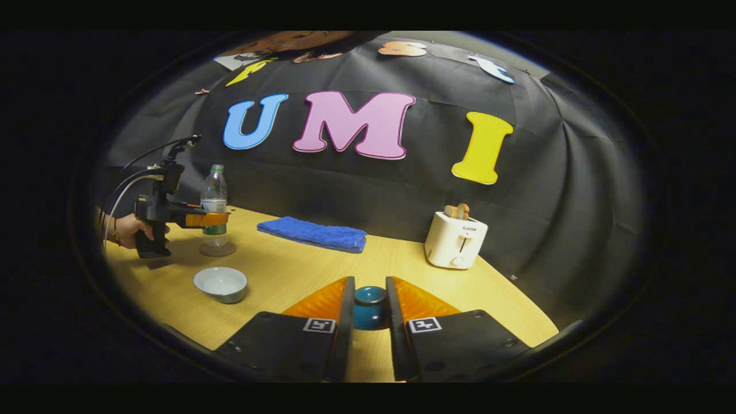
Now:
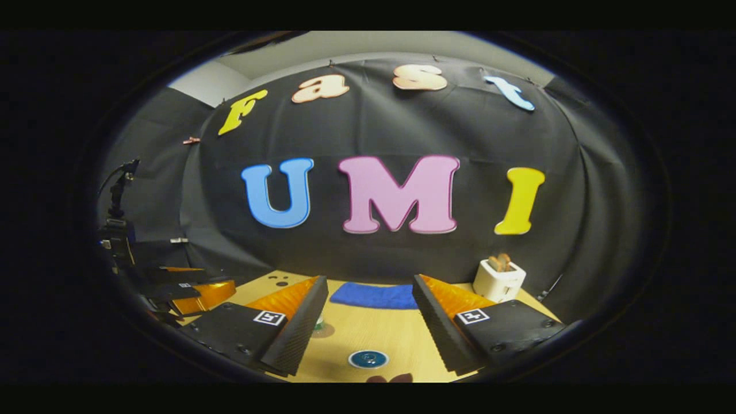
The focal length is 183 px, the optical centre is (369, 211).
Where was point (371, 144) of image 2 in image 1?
[340, 84]
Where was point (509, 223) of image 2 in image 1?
[470, 167]
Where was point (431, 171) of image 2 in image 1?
[386, 103]
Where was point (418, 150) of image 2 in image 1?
[380, 89]
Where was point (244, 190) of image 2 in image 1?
[225, 121]
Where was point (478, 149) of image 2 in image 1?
[438, 94]
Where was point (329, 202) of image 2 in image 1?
[290, 127]
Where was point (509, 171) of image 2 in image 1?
[470, 113]
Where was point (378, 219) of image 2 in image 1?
[326, 139]
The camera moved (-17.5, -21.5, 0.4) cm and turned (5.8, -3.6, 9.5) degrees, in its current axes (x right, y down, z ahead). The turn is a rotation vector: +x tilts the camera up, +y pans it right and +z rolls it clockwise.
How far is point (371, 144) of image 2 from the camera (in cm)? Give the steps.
Same point in image 1: (340, 84)
Lens distortion: too large to triangulate
Depth: about 61.2 cm
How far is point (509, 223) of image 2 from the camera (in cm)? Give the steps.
Same point in image 1: (470, 167)
Lens distortion: too large to triangulate
Depth: about 50.9 cm
